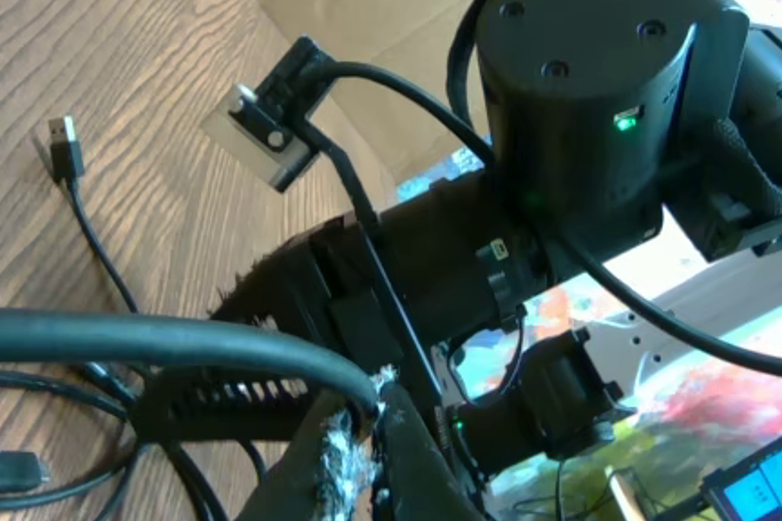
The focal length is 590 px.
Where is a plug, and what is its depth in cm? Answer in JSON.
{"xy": [67, 161], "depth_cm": 29.5}
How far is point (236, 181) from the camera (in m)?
0.469
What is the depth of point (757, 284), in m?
0.405
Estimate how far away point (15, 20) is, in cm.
33.1
